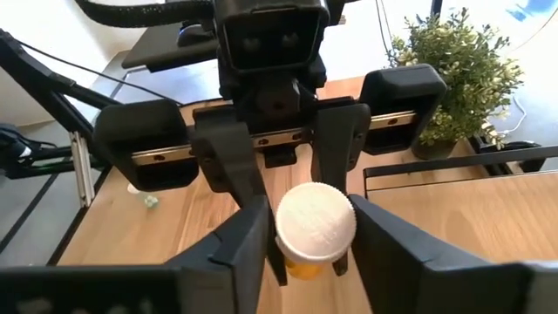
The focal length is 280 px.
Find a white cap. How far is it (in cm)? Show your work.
Position in the image: (316, 221)
Edge pixels: (275, 222), (355, 222)
Size in pixels = 355 − 275 = 80 px
Physical size ≈ 2.5 cm
Distance = focal length × physical size ÷ size in pixels = 280 × 2.5 ÷ 80 = 8.8 cm
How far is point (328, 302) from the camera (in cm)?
35.4
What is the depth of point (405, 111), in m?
0.16
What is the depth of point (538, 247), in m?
0.21
